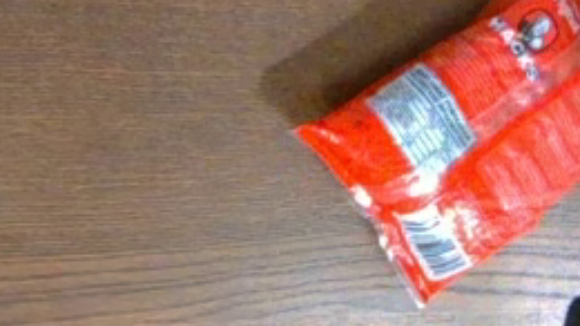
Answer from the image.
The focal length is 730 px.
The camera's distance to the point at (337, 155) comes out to 12.5 in.
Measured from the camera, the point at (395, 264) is 13.8 in away.
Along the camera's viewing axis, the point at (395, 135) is 12.4 in out.
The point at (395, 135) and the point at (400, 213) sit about 1.5 in from each other.
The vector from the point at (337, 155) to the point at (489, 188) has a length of 2.8 in.
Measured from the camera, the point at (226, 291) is 13.7 in away.
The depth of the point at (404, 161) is 12.5 in.
